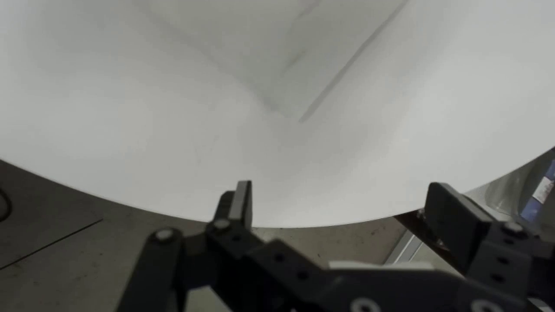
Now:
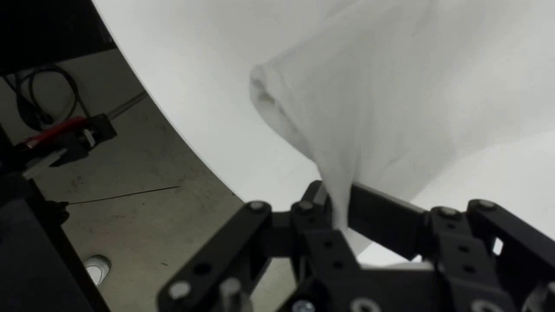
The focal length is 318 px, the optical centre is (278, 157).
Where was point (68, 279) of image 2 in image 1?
out of view
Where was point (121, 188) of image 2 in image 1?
[69, 248]
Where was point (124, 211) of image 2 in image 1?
[83, 270]
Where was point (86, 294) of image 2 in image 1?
out of view
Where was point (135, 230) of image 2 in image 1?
[104, 284]
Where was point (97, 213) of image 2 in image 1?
[54, 284]
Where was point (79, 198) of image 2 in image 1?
[27, 277]
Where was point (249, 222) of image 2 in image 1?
on the gripper
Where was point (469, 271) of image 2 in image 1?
on the gripper
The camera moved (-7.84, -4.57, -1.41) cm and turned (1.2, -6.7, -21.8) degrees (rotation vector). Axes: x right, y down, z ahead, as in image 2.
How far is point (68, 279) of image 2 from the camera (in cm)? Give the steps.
In image 1: out of view, so can't triangulate
Depth ≈ 25.9 cm
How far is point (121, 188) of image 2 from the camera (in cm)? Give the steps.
In image 1: (69, 248)
Lens distortion: small
Corrected for the turn = (69, 248) rotated by (-1.2, 6.7, 21.8) degrees = (99, 176)
Shift in x = 99 - 121 = -22 px
Pixels from centre = 99 - 278 = -179 px
Depth = (focal length * move right - pixels from centre * move ahead) / shift = (318 * (-7.84) - (-179) * (-1.41)) / (-22) = (-2493.12 - 252.39) / (-22) = -2745.51 / (-22) = 124.8 cm
